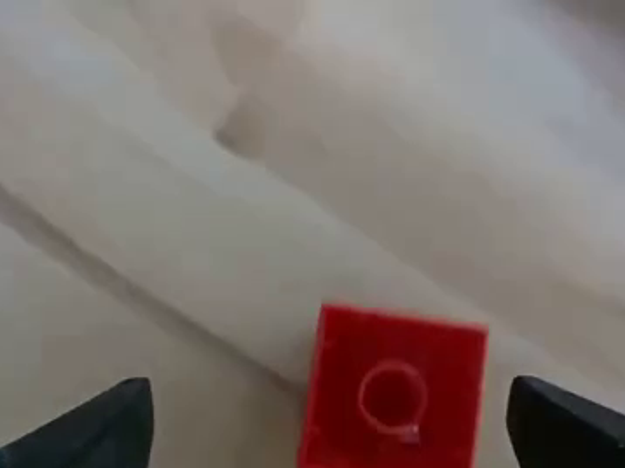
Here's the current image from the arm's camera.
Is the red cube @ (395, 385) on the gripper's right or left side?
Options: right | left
right
